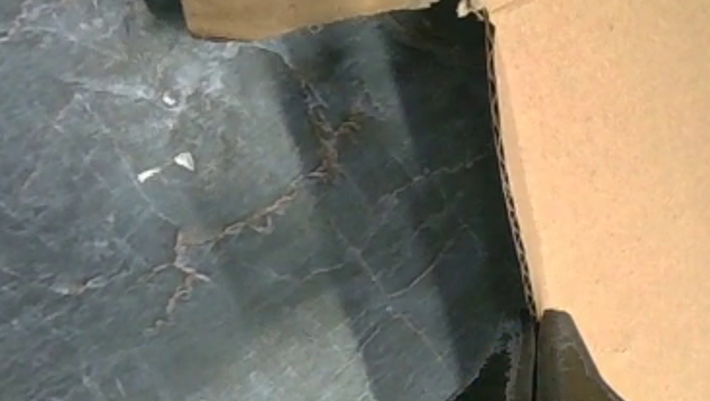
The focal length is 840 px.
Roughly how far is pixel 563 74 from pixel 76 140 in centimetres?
8.8

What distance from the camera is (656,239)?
0.631ft

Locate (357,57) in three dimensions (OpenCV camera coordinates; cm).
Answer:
(0.1, -2.6, 15.5)

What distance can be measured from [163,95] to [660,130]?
109 millimetres

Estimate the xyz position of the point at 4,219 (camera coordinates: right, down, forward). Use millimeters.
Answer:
(-48, 3, 132)

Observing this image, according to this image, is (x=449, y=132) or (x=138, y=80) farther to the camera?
(x=449, y=132)

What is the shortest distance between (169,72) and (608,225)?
9.7cm

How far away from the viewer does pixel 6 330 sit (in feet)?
0.444

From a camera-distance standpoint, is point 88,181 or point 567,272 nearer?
point 88,181

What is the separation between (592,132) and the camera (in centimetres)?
17.3

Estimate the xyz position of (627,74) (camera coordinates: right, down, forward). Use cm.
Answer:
(5.9, -2.8, 17.6)

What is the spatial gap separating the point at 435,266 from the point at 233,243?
43mm

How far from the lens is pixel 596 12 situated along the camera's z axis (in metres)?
0.167

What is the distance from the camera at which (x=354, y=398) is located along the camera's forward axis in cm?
17.0

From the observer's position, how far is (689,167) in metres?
0.195

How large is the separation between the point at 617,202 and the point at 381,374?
64mm

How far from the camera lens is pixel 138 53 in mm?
136

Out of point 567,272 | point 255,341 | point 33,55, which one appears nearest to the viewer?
point 33,55

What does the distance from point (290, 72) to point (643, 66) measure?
7.9 centimetres

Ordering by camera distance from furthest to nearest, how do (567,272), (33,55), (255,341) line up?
(567,272) → (255,341) → (33,55)

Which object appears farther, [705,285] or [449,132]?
[705,285]

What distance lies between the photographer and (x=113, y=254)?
5.55 inches

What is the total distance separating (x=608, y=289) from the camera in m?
0.185
